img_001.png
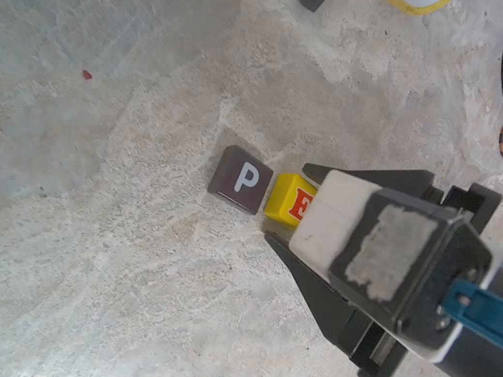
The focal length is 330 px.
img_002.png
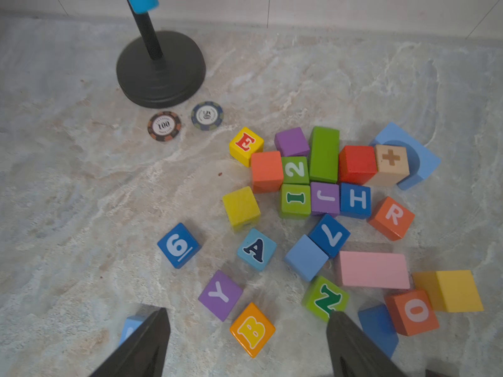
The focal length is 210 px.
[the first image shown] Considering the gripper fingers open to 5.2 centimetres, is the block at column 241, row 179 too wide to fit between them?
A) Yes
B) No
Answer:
B) No
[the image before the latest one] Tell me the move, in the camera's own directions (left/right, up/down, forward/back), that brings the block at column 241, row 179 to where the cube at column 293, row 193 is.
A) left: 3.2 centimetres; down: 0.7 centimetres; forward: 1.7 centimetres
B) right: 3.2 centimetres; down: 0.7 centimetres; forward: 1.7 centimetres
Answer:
B) right: 3.2 centimetres; down: 0.7 centimetres; forward: 1.7 centimetres
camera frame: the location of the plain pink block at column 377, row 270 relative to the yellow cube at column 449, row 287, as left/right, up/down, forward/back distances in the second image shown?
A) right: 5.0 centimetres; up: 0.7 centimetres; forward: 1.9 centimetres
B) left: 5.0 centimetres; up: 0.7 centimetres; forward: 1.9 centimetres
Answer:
B) left: 5.0 centimetres; up: 0.7 centimetres; forward: 1.9 centimetres
